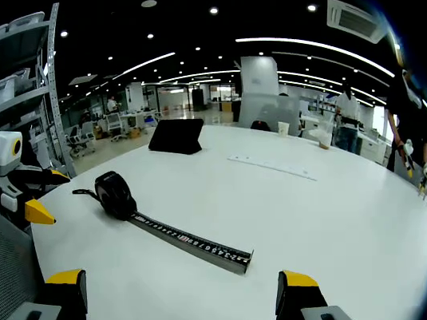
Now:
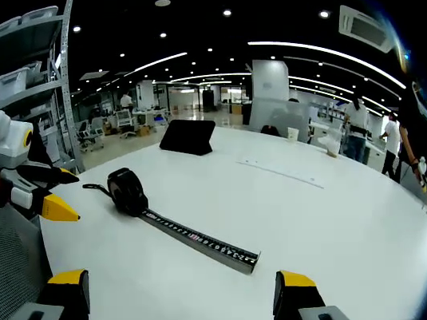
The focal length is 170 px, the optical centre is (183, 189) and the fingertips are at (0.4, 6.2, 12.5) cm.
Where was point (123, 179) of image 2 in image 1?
[110, 182]
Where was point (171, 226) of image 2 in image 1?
[160, 228]
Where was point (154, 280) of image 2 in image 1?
[147, 280]
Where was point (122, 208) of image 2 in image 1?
[110, 212]
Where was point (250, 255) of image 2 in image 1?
[242, 255]
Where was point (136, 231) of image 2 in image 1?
[126, 234]
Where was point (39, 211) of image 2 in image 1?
[23, 215]
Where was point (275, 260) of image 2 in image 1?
[269, 258]
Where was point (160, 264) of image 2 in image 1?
[149, 267]
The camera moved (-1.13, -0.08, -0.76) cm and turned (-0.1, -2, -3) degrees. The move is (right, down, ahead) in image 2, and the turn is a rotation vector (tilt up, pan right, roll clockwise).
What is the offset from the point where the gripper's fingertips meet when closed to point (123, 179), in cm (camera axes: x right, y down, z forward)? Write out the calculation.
Match in image 1: (110, 182)
Lens distortion: small
Corrected for the turn = (110, 182) rotated by (0.1, 2, 3) degrees = (117, 178)
Parallax in x = 117 - 123 = -6 px, too small to triangulate
Depth by eye ≈ 30.1 cm
Right of the camera ≈ -11.2 cm
Down from the camera ≈ -2.0 cm
From the fingertips = (right, down, depth) - fingertips = (-11.2, -2.0, 30.1) - (0.4, 6.2, 12.5) = (-11.6, -8.2, 17.6) cm
Would the fingertips close on that exact spot? no
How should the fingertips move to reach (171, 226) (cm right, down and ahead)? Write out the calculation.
Match in image 1: (160, 228)
Lens distortion: small
Corrected for the turn = (160, 228) rotated by (0.1, 2, 3) degrees = (164, 226)
Parallax in x = 164 - 171 = -7 px, too small to triangulate
Depth by eye ≈ 28.0 cm
Right of the camera ≈ -2.1 cm
Down from the camera ≈ 6.2 cm
From the fingertips = (right, down, depth) - fingertips = (-2.1, 6.2, 28.0) - (0.4, 6.2, 12.5) = (-2.5, 0.0, 15.5) cm
Would the fingertips close on that exact spot? no
